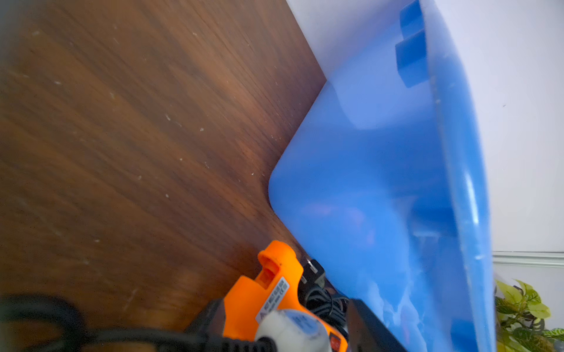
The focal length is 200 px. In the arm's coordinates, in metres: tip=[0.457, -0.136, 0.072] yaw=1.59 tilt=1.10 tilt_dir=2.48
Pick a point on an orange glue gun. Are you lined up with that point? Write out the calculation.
Orange glue gun: pixel (269, 292)
Where the gripper would land if it went straight down: (239, 293)
Gap right in the picture ~ 0.017 m
Gap up in the picture ~ -0.001 m
Picture right, in the arm's axes = (cos(yaw), sin(yaw)) = (cos(1.59), sin(1.59)) = (-0.019, 1.000)
Picture up, in the arm's axes = (-sin(yaw), cos(yaw)) = (-1.000, -0.019)
Move = gap right * picture right + gap up * picture up = 0.017 * (-0.019, 1.000) + (-0.001) * (-1.000, -0.019) = (0.001, 0.017) m
Goal = tip + move = (0.457, -0.136) + (0.001, 0.017) = (0.458, -0.119) m
Length of the move = sqrt(0.001**2 + 0.017**2) = 0.017 m
Lined up (within 0.02 m)? 0.017 < 0.02, so yes
